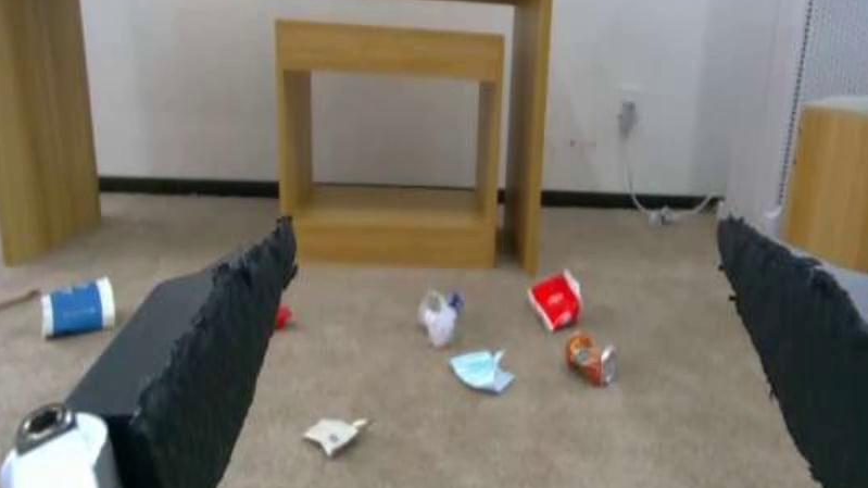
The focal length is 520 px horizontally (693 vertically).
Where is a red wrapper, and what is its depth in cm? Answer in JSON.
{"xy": [554, 298], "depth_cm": 119.5}
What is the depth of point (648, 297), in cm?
133.9
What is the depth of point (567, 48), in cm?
196.1
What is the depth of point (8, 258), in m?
1.266
